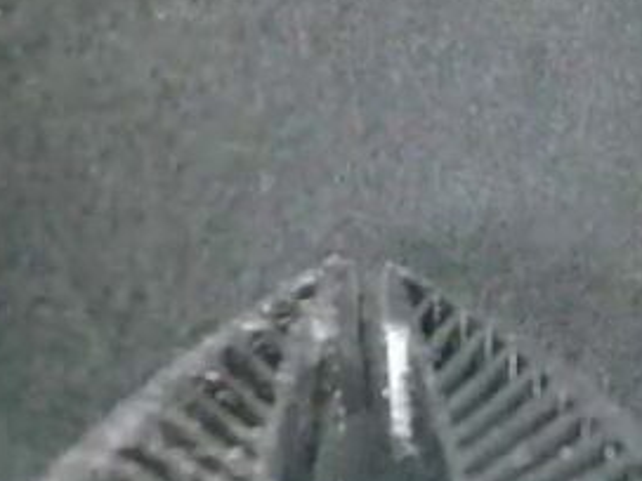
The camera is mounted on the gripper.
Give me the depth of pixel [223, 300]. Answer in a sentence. The distance from the camera to pixel [223, 300] is 150 mm.
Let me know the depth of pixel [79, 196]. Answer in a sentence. Looking through the camera, pixel [79, 196] is about 146 mm away.
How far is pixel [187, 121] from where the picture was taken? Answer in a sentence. In camera coordinates, pixel [187, 121] has a depth of 150 mm.
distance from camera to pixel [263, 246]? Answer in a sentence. Along the camera's viewing axis, pixel [263, 246] is 151 mm out.
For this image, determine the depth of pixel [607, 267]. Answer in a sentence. The distance from the camera to pixel [607, 267] is 165 mm.
